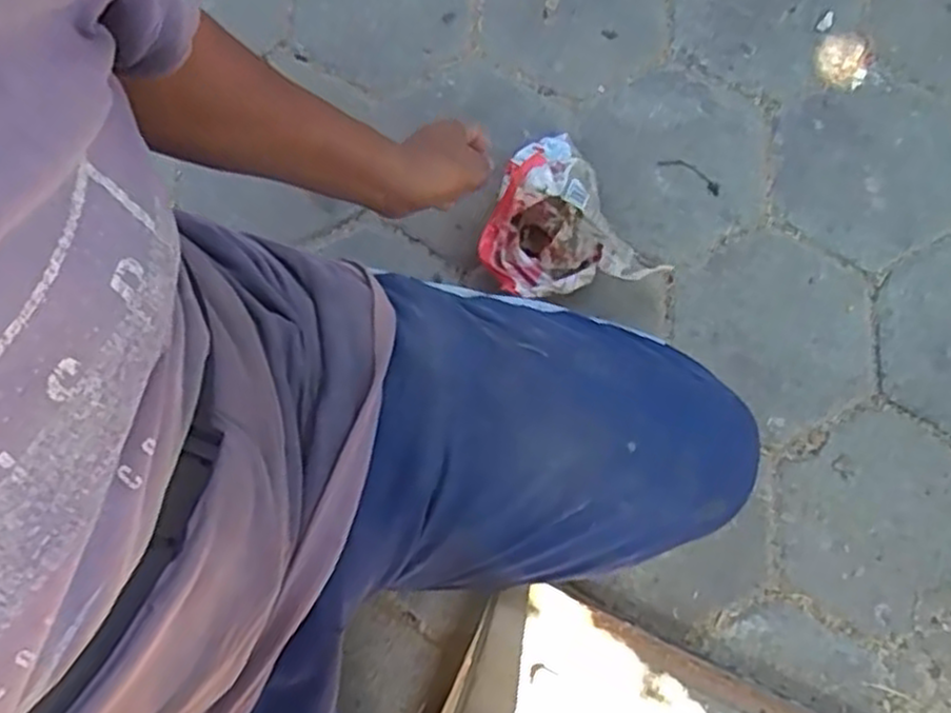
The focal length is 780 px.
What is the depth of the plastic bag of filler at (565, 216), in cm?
74.8
